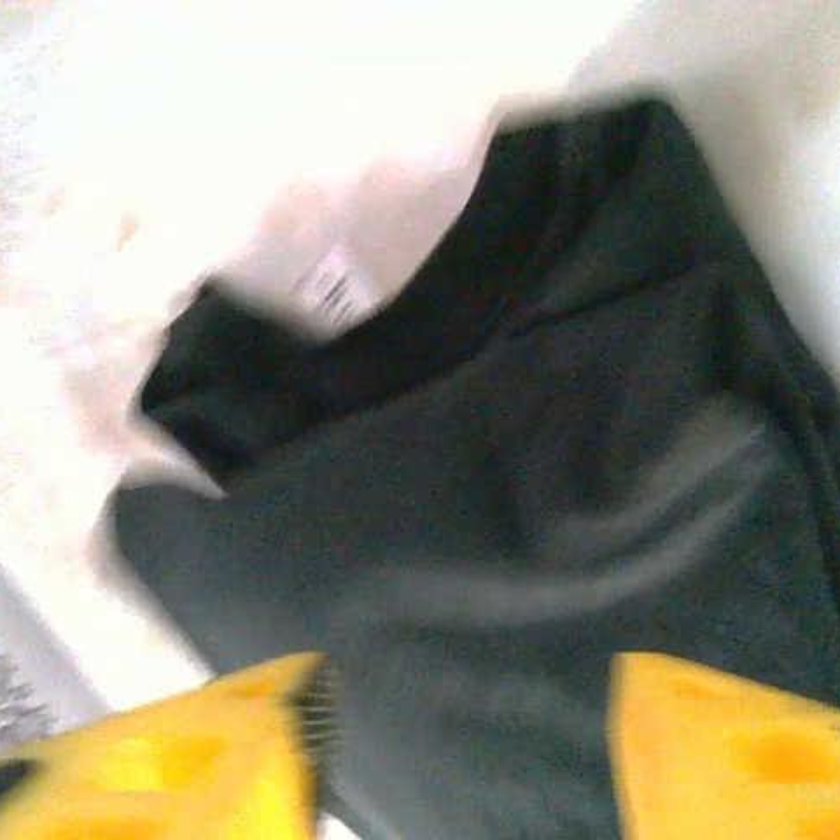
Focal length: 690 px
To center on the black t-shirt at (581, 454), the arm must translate right.
